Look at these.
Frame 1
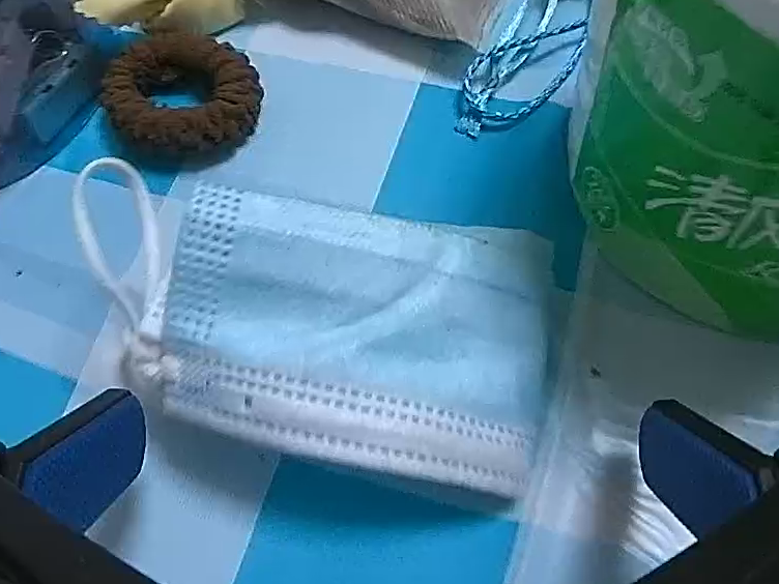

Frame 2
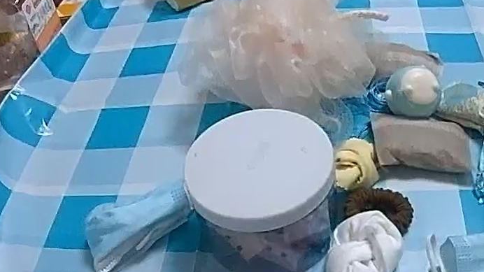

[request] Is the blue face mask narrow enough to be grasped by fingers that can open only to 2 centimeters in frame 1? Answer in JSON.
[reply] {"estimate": false}
